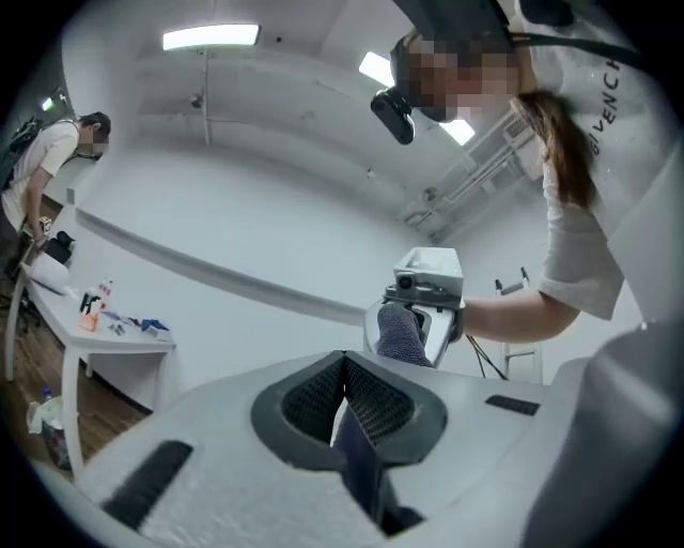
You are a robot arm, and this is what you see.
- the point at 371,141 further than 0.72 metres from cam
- yes
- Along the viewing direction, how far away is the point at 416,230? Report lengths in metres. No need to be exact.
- The point at 416,230 sits about 2.62 metres away.
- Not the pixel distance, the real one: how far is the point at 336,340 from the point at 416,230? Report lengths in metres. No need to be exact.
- 2.25 metres
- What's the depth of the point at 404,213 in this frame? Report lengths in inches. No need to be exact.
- It's 95 inches away.
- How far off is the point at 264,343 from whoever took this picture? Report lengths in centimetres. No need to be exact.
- 123 centimetres.
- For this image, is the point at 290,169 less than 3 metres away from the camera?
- yes
